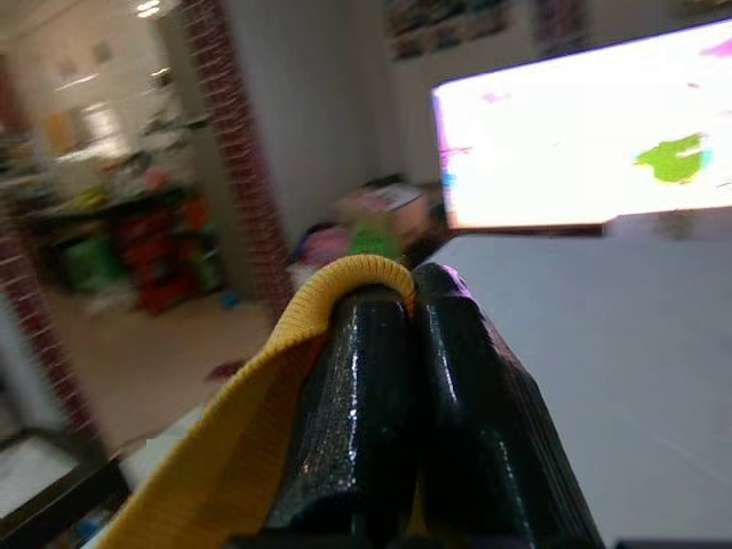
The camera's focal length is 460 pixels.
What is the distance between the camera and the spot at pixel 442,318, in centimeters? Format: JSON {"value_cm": 7.1}
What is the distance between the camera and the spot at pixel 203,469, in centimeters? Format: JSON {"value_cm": 7.3}
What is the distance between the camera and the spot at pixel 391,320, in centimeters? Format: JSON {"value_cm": 7.1}
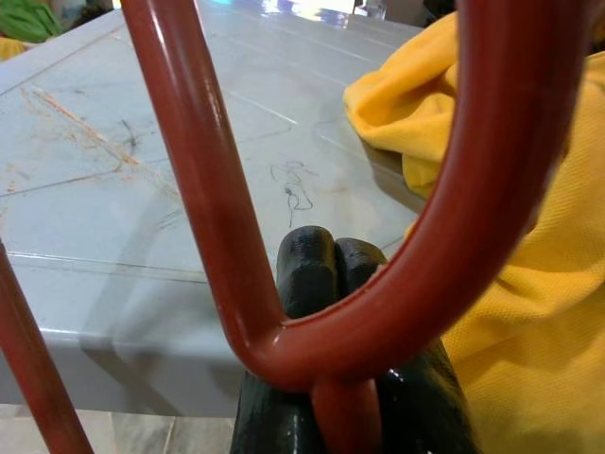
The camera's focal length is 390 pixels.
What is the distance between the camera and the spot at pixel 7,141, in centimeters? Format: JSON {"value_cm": 19.7}
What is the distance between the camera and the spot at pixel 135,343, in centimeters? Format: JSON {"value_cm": 11.9}
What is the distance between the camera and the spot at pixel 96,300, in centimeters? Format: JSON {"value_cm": 12.9}
